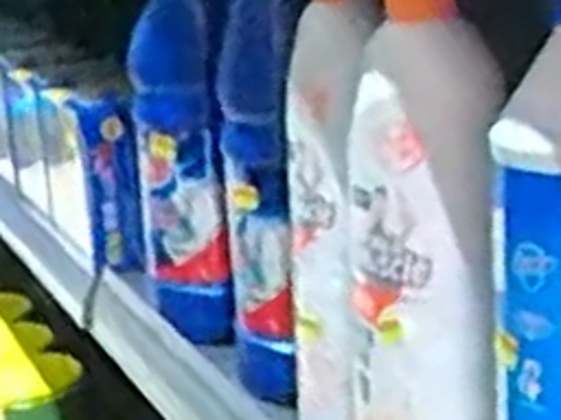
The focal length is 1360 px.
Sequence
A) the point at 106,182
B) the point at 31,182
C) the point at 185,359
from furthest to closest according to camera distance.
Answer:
the point at 31,182 > the point at 106,182 > the point at 185,359

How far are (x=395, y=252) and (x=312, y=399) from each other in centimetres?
17.0

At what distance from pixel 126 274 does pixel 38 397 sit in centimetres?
63.8

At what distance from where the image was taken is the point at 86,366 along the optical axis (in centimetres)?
159.7

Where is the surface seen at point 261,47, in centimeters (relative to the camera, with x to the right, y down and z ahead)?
(-1.0, -8.7, 73.0)

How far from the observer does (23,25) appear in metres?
1.161

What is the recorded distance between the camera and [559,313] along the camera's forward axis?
0.461 m

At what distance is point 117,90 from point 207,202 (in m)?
0.215

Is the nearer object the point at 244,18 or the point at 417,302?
the point at 417,302

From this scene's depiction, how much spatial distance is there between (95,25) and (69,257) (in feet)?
0.723

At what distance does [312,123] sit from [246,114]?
11.0cm

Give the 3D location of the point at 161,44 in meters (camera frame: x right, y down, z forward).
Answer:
(-0.076, -0.104, 0.868)

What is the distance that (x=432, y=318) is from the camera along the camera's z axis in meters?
0.566

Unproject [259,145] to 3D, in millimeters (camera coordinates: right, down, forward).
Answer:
(-11, -35, 747)

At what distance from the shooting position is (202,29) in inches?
31.92

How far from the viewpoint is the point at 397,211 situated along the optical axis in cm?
55.9

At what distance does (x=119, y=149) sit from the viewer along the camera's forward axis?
3.352 ft

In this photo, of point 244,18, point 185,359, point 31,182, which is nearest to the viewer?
point 244,18

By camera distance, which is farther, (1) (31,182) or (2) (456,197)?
(1) (31,182)

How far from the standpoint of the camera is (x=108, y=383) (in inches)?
61.49

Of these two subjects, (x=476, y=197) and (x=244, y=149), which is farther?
(x=244, y=149)

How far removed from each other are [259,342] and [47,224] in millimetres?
436

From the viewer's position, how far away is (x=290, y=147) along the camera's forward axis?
688 millimetres
